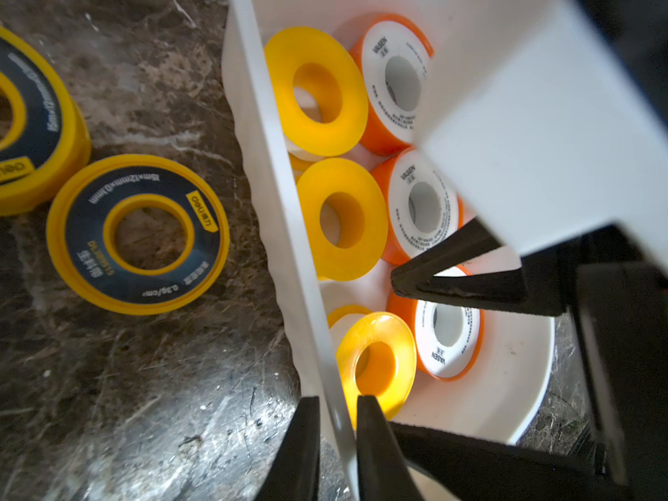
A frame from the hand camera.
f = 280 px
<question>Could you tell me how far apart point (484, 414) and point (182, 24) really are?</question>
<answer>25 cm</answer>
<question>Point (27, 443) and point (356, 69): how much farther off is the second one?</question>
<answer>5 cm</answer>
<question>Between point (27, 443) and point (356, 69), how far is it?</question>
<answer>20 cm</answer>
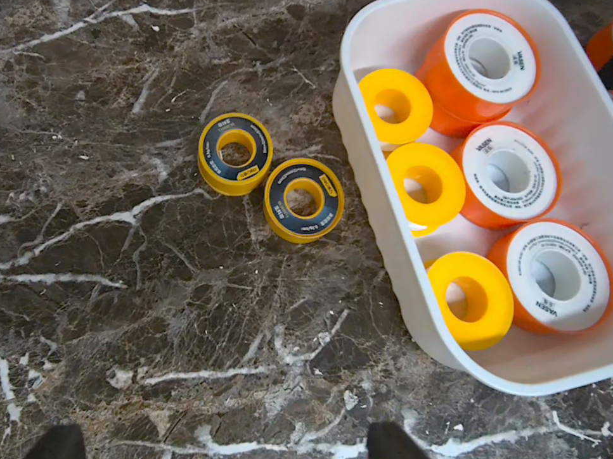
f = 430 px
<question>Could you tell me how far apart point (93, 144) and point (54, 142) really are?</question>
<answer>3 cm</answer>
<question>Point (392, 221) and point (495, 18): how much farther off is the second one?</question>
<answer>6 cm</answer>
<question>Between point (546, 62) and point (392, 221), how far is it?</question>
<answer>17 cm</answer>
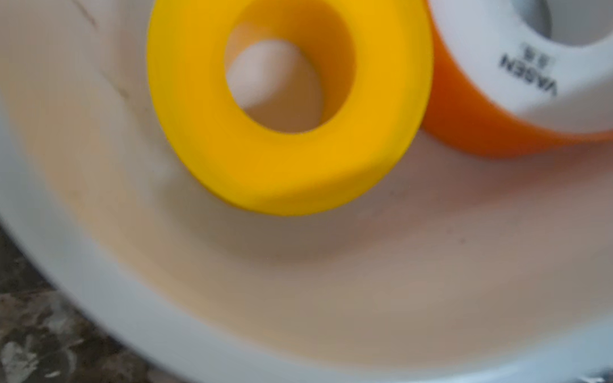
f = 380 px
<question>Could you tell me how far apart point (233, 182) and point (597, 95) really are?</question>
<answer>8 cm</answer>
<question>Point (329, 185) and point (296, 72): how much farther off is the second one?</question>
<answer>2 cm</answer>
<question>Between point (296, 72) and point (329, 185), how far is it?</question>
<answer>4 cm</answer>
